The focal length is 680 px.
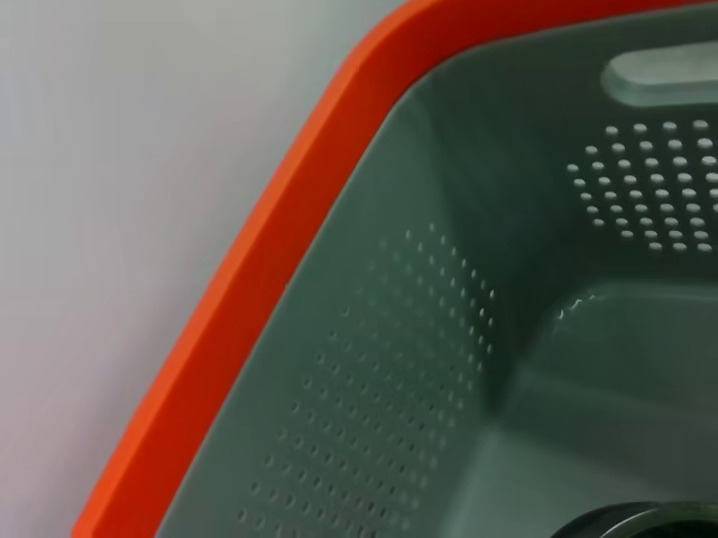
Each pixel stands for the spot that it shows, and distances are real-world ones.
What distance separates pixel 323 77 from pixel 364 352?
0.366 feet

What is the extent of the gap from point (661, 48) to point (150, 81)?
0.16m

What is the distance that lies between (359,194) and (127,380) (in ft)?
0.34

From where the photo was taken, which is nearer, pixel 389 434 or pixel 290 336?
pixel 290 336

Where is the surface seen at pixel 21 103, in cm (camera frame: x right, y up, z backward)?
(-9.2, 4.8, -19.3)

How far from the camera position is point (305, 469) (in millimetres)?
256

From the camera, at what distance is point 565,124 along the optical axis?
0.846 ft

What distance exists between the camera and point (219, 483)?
0.729 ft

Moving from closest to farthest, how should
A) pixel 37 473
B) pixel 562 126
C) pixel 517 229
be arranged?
pixel 37 473
pixel 562 126
pixel 517 229

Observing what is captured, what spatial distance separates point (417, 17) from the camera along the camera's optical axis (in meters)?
0.23

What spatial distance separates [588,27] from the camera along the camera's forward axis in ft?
0.71

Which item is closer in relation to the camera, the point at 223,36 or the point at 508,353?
the point at 223,36

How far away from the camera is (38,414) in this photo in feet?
0.69

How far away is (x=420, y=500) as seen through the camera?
12.51 inches

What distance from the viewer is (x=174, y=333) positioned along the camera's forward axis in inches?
9.46

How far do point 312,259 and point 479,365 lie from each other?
0.424 feet

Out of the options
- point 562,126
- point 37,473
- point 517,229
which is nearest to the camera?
point 37,473

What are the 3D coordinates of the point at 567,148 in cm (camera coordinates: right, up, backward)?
(8.4, 4.9, -26.8)

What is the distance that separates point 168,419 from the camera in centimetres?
21.0

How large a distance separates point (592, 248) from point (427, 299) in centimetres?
8.8

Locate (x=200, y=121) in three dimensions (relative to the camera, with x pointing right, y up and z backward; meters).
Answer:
(-0.053, 0.053, -0.237)

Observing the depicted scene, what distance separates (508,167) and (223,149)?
0.376 ft

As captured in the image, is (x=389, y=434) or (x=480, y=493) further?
(x=480, y=493)
